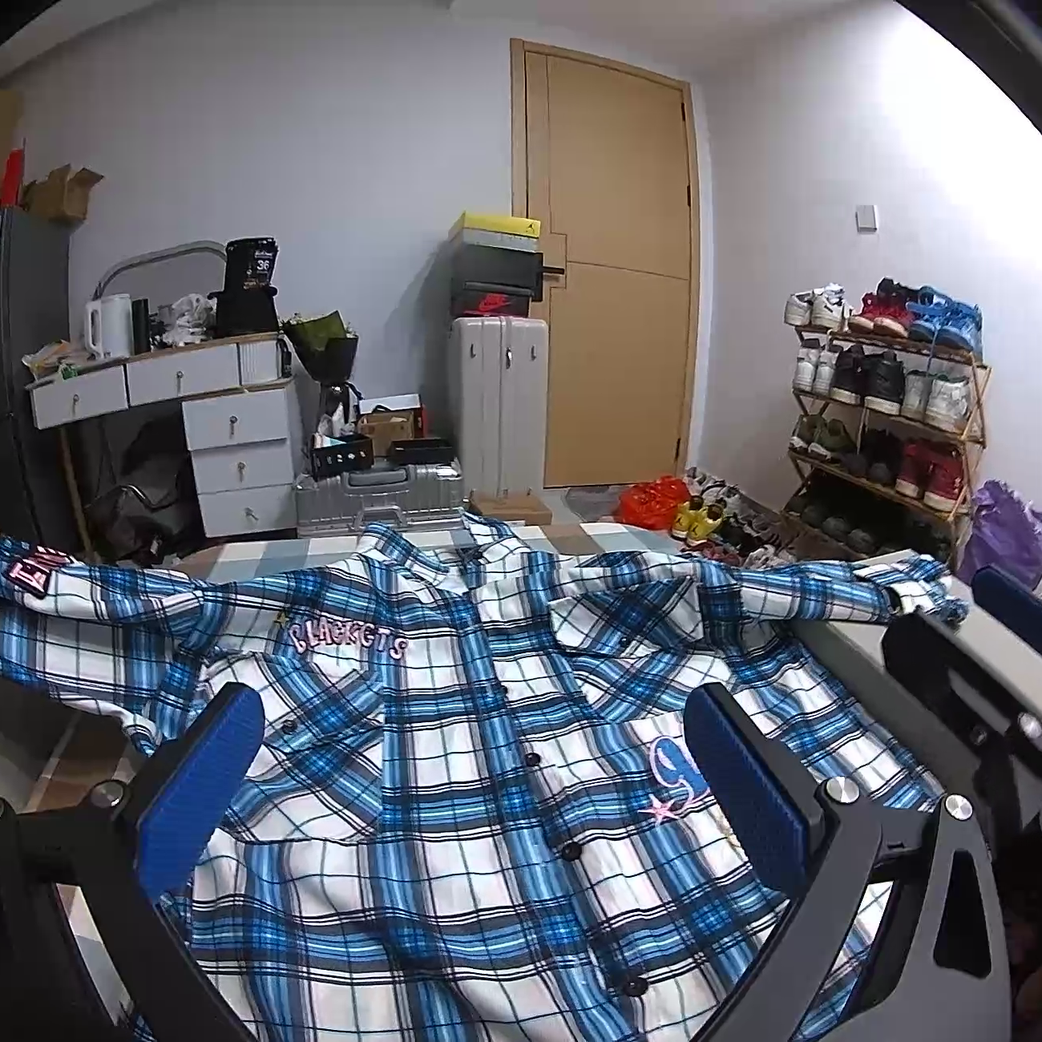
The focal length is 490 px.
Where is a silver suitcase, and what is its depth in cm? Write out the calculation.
Pixel: (417, 497)
Opposite edges: (296, 508), (464, 493)
Span in the image = √((464 - 296)² + (508 - 493)²) = 169 px
Real span ≈ 45.4 cm
Distance from the camera = focal length · real span / span in the image = 490 · 45.4 / 169 = 131.6 cm
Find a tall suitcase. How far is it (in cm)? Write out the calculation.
Pixel: (502, 356)
Opposite edges: (452, 406), (546, 406)
Span in the image = 546 - 452 = 94 px
Real span ≈ 29.2 cm
Distance from the camera = focal length · real span / span in the image = 490 · 29.2 / 94 = 152.2 cm
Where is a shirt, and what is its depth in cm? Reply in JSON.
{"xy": [474, 829], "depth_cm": 25.3}
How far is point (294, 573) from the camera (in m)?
0.343
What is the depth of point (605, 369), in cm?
195.5
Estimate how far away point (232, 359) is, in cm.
123.9
